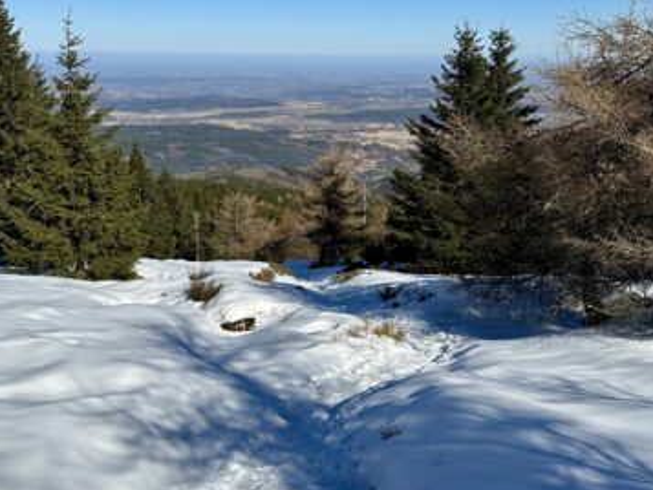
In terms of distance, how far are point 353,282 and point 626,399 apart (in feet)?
41.8

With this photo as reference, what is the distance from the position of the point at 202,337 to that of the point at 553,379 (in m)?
6.53

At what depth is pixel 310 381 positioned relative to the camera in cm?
870

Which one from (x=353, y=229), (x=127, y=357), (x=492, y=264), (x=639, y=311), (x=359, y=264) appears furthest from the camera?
(x=353, y=229)

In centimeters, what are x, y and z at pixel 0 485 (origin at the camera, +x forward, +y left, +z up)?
(461, 271, -198)

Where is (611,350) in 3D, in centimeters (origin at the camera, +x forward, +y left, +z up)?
(875, -462, -168)

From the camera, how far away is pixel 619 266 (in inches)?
369

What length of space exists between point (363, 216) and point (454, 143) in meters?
21.3

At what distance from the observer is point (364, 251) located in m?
38.5

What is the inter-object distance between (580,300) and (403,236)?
583 inches

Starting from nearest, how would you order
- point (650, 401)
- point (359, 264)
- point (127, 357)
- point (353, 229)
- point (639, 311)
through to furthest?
point (650, 401) → point (127, 357) → point (639, 311) → point (359, 264) → point (353, 229)

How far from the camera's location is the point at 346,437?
6.72 m

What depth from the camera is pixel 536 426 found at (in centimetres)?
545

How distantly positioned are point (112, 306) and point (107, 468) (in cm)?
676

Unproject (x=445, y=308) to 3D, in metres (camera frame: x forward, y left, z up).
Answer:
(13.63, -3.01, -1.57)

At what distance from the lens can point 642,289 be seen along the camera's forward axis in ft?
31.9

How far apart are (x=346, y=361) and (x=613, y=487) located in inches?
220

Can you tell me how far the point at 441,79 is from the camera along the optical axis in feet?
78.8

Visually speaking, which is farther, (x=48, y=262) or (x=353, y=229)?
(x=353, y=229)

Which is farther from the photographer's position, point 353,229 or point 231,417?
point 353,229

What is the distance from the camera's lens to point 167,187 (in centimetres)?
4944

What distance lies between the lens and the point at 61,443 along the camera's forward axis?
5430 millimetres

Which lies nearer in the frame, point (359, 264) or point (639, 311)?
point (639, 311)
